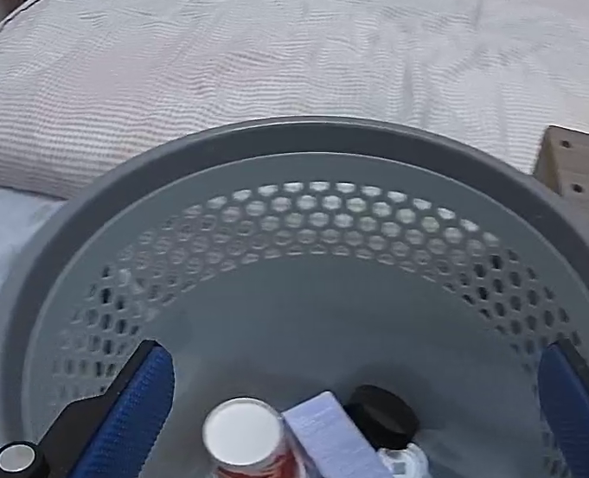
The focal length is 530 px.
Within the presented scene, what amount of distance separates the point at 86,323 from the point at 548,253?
0.223 metres

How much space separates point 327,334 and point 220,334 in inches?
3.01

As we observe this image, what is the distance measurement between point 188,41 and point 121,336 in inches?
15.94

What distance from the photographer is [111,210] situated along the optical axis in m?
0.246

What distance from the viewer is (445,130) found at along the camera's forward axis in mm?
469

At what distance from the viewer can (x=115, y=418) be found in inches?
3.56

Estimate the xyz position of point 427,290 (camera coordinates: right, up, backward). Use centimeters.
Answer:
(8.0, -3.2, -31.5)

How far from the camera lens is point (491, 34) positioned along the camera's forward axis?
0.613m

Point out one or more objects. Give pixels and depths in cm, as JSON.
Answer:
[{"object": "striped sheet", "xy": [354, 12], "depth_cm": 62.9}, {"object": "grey perforated wastebasket", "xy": [146, 237], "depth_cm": 27.1}, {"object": "white lid", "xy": [250, 453], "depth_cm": 33.1}, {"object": "black round cap", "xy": [382, 414], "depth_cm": 38.9}]

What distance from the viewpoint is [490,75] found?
541 mm

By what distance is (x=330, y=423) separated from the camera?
39.2 cm

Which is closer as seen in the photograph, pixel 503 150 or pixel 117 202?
pixel 117 202

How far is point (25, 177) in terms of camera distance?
48.5cm

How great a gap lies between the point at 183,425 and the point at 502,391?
0.218 m

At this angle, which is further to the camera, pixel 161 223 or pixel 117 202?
pixel 161 223

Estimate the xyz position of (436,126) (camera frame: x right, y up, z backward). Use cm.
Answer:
(13.0, 10.4, -47.3)

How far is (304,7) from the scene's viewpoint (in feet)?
2.079

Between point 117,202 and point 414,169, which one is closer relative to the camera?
point 117,202
